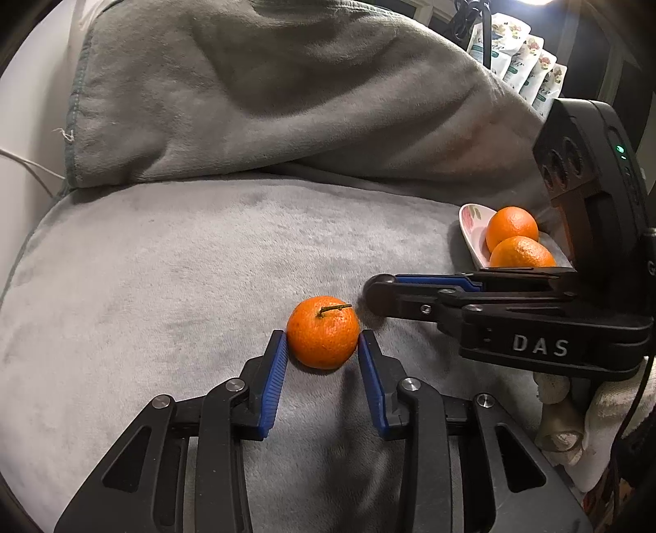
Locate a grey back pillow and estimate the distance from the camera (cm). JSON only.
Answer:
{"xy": [266, 103], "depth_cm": 18.0}

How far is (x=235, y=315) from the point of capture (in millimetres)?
133

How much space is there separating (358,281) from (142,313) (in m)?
0.140

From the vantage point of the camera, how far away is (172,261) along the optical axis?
0.142m

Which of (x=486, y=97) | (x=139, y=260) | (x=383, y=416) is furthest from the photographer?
(x=486, y=97)

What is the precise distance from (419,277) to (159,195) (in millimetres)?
213

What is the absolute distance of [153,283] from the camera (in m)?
0.129

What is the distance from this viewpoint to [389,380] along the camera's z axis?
0.268ft

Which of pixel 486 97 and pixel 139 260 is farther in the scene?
pixel 486 97

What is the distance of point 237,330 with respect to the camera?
0.419 feet

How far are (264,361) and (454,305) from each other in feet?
0.263

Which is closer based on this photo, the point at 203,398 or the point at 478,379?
the point at 203,398

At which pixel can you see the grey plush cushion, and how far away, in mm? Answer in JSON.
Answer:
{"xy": [163, 267], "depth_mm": 138}

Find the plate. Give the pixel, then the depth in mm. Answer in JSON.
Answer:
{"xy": [471, 224], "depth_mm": 238}

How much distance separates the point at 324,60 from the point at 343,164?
11.4 centimetres

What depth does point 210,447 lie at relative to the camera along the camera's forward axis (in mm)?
49

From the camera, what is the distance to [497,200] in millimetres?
313

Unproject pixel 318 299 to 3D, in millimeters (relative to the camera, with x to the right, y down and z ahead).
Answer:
(-2, 14, 125)

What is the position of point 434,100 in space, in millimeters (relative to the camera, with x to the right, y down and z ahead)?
(108, -167, 185)

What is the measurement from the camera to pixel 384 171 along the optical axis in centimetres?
25.6

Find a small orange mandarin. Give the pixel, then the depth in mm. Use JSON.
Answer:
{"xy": [322, 332], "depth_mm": 110}
